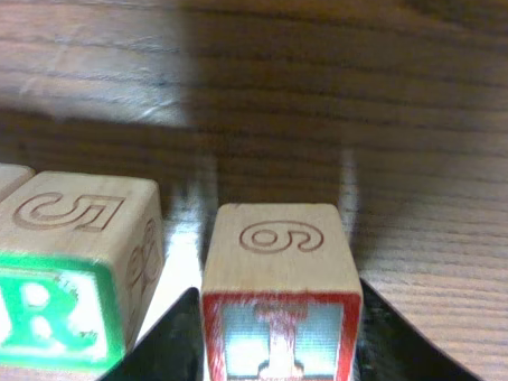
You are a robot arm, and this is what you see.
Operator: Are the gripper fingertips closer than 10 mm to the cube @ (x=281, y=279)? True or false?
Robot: False.
